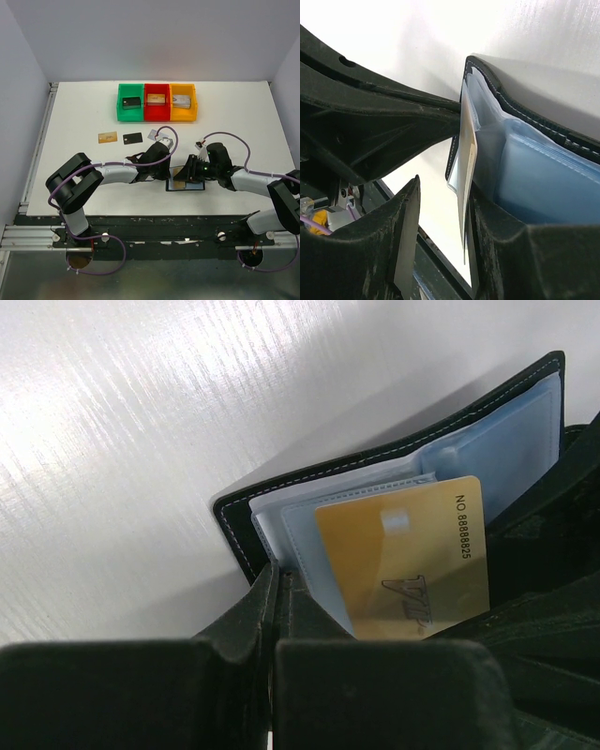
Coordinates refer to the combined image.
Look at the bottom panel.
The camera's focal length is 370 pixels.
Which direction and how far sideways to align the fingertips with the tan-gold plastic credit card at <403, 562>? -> Right by 4.2 centimetres
